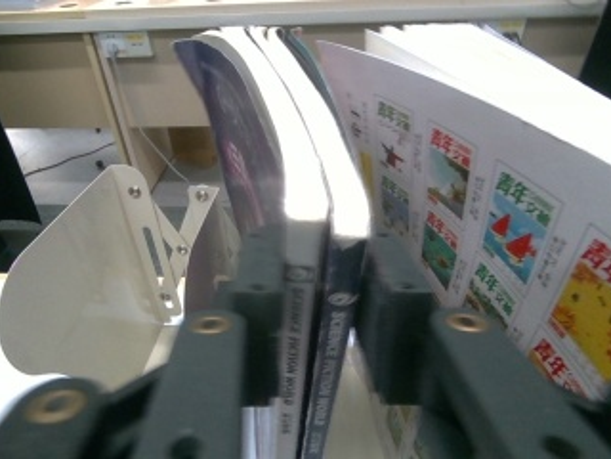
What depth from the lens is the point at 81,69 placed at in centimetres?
141.7

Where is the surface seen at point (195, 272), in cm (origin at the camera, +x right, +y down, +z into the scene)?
(-6.5, 2.6, 24.3)

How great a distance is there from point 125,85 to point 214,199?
1398 mm

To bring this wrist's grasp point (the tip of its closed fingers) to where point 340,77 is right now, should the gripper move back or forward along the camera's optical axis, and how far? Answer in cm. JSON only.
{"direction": "forward", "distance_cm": 8.4}

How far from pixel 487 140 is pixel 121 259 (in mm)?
268

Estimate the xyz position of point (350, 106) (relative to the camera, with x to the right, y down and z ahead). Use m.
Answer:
(0.021, -0.059, 0.200)

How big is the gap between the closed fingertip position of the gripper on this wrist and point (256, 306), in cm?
4.2

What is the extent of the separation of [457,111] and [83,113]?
1.701m

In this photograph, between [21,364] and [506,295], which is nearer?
[506,295]

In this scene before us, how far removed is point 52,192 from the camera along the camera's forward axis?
1811 millimetres

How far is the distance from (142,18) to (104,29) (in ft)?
0.479

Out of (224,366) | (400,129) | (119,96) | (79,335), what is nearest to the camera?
(224,366)

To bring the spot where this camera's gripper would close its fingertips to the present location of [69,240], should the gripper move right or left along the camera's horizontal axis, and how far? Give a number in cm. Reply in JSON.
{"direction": "left", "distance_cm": 14.6}

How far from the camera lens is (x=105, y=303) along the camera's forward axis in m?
0.287

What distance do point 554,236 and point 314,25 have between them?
4.477 feet

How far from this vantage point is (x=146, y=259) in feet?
1.097

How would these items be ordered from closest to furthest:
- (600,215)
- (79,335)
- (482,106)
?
(600,215) < (482,106) < (79,335)

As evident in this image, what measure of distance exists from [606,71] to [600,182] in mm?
1299

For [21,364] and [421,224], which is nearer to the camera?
[421,224]

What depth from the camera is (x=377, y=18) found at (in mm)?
1291

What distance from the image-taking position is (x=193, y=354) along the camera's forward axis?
0.060 meters

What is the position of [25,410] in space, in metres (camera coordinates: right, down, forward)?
(-0.037, 0.024, 0.051)

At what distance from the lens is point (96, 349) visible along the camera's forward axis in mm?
279

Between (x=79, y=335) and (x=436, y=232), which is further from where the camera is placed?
(x=79, y=335)

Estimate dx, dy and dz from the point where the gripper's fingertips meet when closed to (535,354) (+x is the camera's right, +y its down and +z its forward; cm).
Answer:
(6.7, 3.0, 1.4)

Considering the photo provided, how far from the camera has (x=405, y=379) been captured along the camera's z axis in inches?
3.07

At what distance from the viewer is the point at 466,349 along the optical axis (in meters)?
0.064
